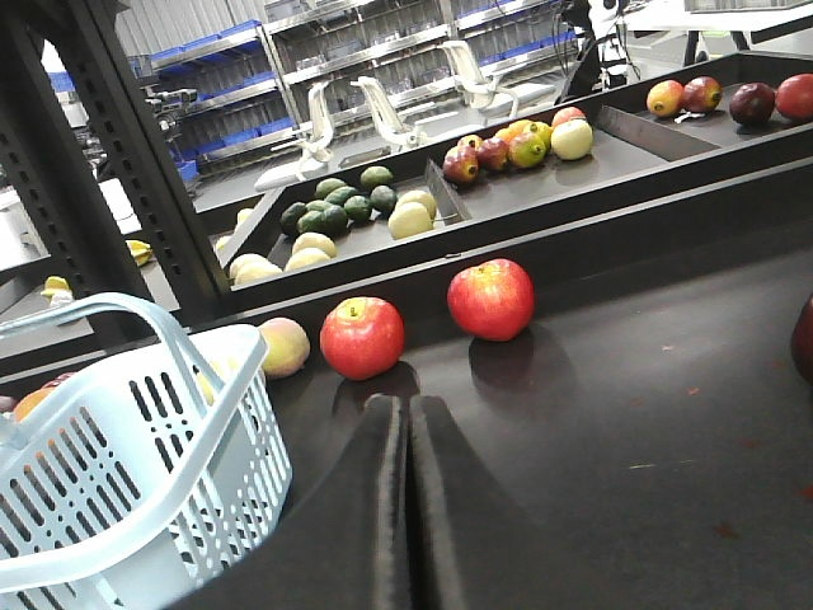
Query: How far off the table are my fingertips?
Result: 279 mm
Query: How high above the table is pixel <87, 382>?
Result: 143 mm
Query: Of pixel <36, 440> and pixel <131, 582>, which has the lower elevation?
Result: pixel <131, 582>
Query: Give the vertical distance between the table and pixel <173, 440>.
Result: 54 mm
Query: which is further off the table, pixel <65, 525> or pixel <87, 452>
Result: pixel <87, 452>
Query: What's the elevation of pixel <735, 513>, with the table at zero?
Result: 0 mm
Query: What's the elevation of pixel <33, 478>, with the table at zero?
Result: 113 mm
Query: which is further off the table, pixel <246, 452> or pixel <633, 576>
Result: pixel <246, 452>
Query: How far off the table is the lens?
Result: 350 mm
